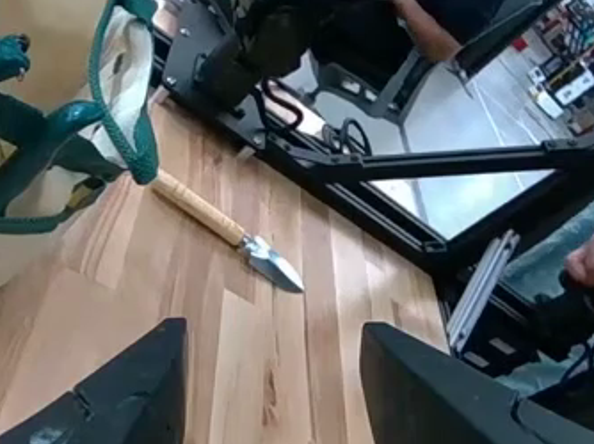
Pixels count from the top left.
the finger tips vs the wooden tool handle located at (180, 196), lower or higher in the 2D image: lower
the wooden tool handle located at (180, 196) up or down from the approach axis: down
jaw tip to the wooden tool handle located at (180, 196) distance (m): 0.381
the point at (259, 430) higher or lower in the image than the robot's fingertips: lower
